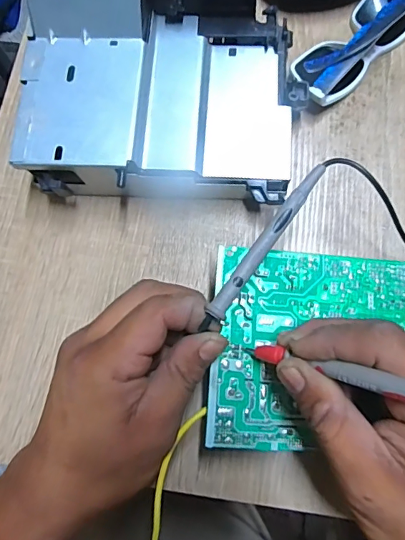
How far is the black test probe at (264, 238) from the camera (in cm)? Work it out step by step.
Edge pixels: (316, 165), (203, 331)
Real span ≈ 11.7 cm
Span in the image = √((316 - 203)² + (331 - 165)²) = 201 px
Focal length ≈ 450 px
Depth = focal length × real span / span in the image = 450 × 11.7 / 201 = 26.2 cm
